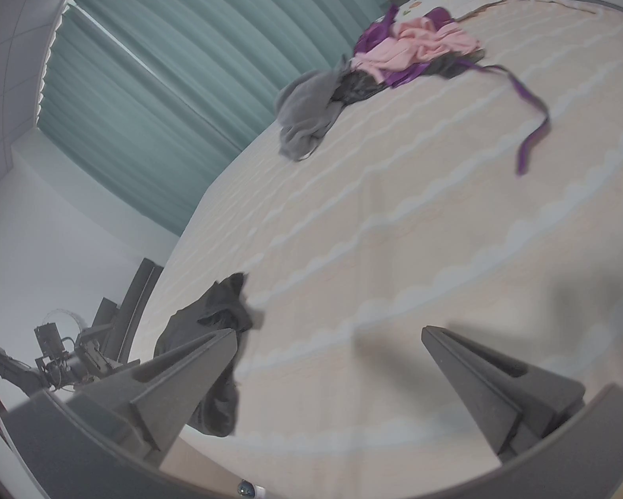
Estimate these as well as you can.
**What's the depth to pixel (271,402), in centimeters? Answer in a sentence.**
Looking through the camera, pixel (271,402) is about 15.5 cm away.

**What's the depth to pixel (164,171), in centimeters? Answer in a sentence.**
Looking through the camera, pixel (164,171) is about 171.7 cm away.

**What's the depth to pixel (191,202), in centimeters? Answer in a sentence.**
Looking through the camera, pixel (191,202) is about 205.8 cm away.

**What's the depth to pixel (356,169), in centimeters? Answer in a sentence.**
Looking through the camera, pixel (356,169) is about 24.1 cm away.

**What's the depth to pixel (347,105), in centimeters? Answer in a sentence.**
Looking through the camera, pixel (347,105) is about 40.2 cm away.

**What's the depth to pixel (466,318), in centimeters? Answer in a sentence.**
Looking through the camera, pixel (466,318) is about 9.5 cm away.

